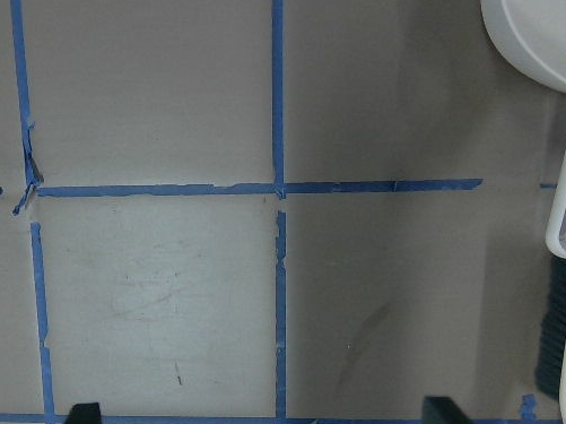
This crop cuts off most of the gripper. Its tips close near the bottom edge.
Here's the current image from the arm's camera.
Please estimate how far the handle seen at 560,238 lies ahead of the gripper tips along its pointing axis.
25.8 cm or so.
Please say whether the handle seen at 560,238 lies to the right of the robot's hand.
yes
